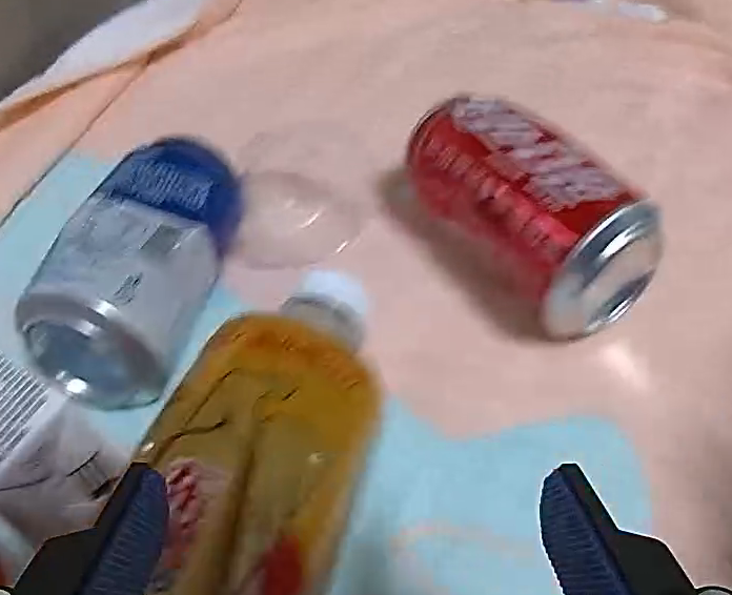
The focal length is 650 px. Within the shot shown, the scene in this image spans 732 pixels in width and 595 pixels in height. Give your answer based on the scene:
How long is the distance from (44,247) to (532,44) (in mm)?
367

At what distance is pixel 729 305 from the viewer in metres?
0.272

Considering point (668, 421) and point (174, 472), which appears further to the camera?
point (668, 421)

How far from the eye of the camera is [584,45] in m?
0.452

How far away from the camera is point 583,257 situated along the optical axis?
0.223 m

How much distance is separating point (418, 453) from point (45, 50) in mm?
404

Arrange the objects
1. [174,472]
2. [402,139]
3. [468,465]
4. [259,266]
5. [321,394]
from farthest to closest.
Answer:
[402,139] > [259,266] > [468,465] > [321,394] > [174,472]

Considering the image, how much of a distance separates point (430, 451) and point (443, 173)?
116 mm

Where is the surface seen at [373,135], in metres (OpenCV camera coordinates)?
(0.005, -0.096, 0.374)

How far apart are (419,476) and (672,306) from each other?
0.144m

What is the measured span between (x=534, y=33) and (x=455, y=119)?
0.252 m

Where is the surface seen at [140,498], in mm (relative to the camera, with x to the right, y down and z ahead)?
(-38, 34, 100)

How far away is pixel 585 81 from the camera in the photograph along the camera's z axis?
413mm

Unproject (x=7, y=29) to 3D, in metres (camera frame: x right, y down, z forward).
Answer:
(-0.253, -0.191, 0.381)

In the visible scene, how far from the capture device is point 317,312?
0.206 meters

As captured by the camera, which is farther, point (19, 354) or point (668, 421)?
point (19, 354)

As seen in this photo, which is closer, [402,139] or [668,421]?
[668,421]

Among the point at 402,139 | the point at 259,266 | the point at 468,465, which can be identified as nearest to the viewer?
the point at 468,465

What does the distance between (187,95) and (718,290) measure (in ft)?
1.157

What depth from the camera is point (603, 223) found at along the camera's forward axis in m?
0.222

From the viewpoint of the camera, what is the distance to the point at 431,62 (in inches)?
17.15

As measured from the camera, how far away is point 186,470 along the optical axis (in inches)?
6.26

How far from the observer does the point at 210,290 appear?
0.888ft
